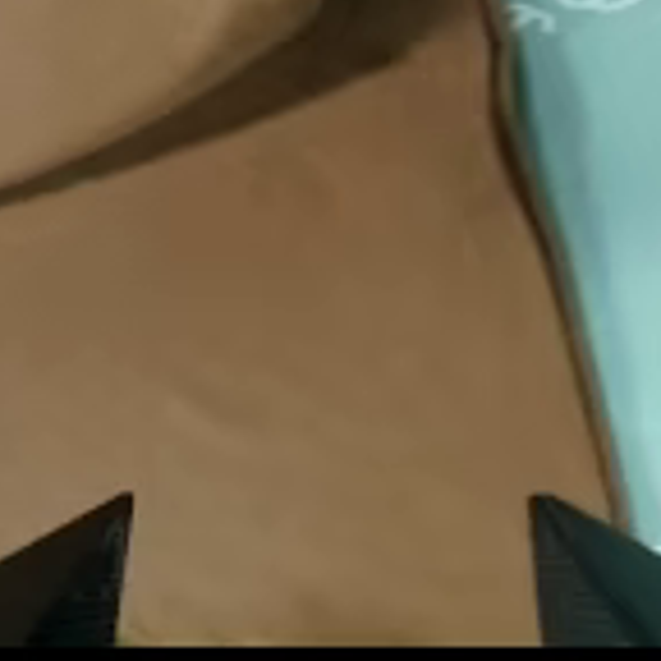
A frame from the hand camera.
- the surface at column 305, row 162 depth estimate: 11 inches.
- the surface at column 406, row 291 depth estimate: 11 inches.
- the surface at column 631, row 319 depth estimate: 9 inches.
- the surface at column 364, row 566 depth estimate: 12 inches.
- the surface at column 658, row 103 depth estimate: 8 inches.
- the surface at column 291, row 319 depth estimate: 12 inches.
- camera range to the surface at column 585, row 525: 7 inches.
